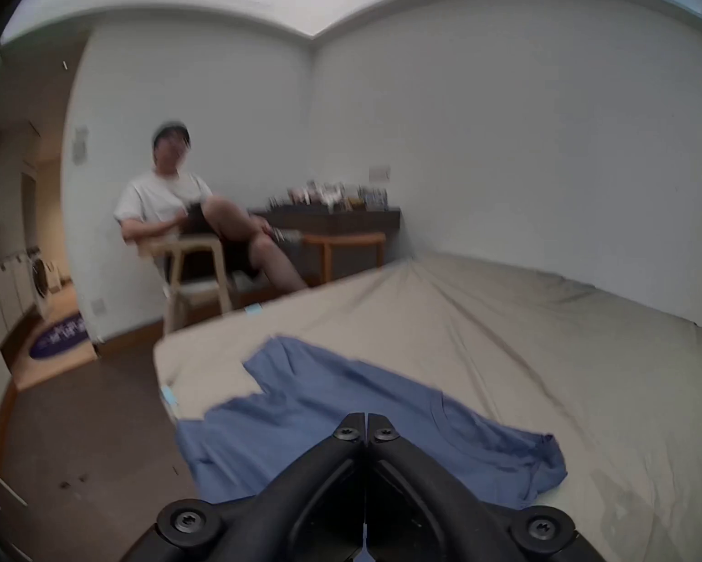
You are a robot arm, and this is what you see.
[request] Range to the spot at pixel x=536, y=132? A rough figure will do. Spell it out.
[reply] three feet
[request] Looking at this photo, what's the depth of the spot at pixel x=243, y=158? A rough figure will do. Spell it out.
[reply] six feet
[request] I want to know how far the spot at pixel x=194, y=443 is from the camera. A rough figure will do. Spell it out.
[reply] one foot
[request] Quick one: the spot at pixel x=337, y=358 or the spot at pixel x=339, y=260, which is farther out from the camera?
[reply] the spot at pixel x=339, y=260
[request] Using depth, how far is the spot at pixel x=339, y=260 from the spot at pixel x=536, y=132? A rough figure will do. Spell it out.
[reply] four feet
